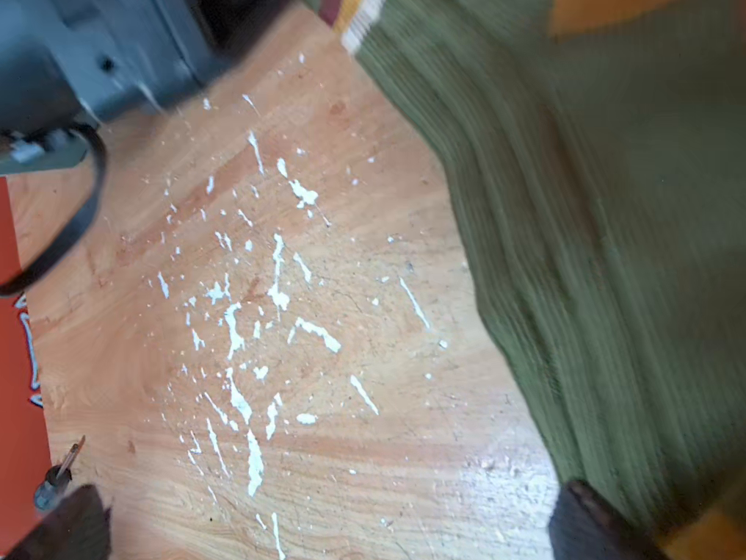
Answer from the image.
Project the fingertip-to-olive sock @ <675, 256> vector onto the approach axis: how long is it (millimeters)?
38 millimeters

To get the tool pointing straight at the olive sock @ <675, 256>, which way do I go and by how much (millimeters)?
right: 82 millimeters and up: 29 millimeters

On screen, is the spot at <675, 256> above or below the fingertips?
above

